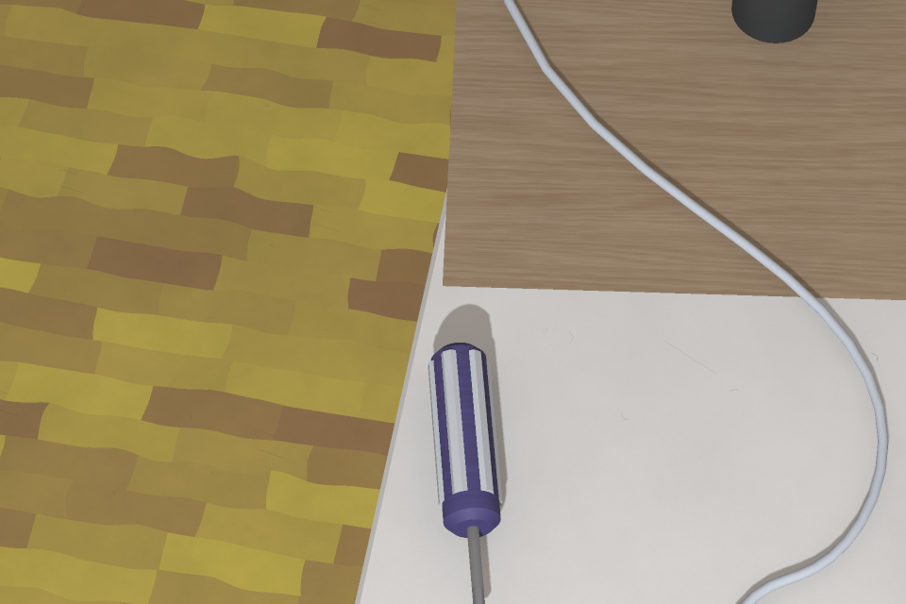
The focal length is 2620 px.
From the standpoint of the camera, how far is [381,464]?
1.774 m

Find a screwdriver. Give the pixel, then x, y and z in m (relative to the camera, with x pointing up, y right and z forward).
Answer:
(465, 448), at (-0.052, 0.004, 0.927)

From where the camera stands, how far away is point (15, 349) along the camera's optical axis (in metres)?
1.825

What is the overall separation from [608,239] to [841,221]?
0.294 ft

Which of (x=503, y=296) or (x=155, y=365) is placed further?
(x=155, y=365)

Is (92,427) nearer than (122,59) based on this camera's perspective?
Yes

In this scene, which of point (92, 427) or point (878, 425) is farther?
point (92, 427)

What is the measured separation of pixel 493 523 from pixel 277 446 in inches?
34.36

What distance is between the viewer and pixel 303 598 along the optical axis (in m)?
1.722

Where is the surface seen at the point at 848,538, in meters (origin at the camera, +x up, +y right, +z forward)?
(-0.083, 0.140, 0.926)

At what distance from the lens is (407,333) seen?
72.03 inches

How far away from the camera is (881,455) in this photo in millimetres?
944

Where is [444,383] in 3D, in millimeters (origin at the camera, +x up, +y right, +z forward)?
(-29, -3, 944)

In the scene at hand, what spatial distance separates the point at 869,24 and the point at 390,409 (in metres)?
0.795

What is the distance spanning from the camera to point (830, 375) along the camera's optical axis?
96.7 cm

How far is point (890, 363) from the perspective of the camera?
969 mm

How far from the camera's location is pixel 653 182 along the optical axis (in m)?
1.013

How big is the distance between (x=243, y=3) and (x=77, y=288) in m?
0.276
